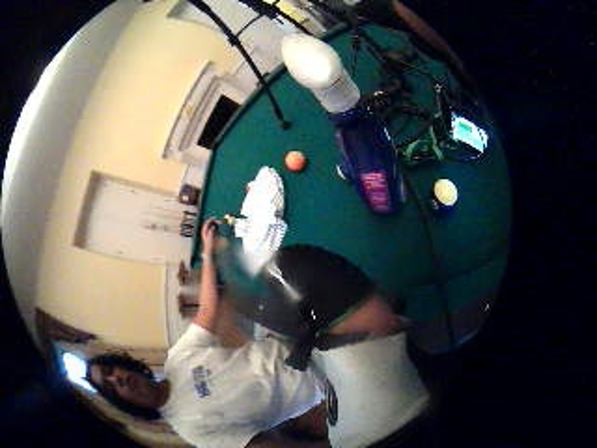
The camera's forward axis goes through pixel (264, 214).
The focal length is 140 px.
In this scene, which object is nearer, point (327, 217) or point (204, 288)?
point (327, 217)

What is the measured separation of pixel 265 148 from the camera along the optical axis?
0.625m

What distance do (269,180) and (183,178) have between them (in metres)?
3.004

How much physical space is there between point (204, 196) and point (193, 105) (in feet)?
8.096

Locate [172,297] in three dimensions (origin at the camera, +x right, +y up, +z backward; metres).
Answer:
(-1.550, -1.410, -1.940)

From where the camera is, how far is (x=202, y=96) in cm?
223.8

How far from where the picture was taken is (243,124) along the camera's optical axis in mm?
951

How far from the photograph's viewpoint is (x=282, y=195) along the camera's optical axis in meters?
0.447

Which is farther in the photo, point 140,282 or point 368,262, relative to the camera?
point 140,282

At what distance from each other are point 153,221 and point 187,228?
2.364 feet

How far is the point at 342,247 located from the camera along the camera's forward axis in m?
0.286

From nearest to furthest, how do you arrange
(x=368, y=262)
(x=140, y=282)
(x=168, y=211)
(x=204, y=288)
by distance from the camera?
(x=368, y=262)
(x=204, y=288)
(x=140, y=282)
(x=168, y=211)

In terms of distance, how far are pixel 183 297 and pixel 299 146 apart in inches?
106.14

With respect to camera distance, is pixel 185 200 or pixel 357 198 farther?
pixel 185 200

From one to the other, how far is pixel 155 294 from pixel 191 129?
312.1 centimetres

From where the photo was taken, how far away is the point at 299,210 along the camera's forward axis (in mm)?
404

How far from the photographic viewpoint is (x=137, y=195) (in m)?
2.384

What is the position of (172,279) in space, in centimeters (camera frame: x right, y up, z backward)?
(-163.5, -115.5, -214.5)

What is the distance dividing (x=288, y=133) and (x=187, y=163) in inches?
114.09

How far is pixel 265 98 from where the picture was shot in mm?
792

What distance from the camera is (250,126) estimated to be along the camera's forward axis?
2.736 ft

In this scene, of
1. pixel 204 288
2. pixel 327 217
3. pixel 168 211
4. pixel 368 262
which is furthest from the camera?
pixel 168 211

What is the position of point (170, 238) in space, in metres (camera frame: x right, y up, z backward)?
(-1.875, -0.477, -2.540)
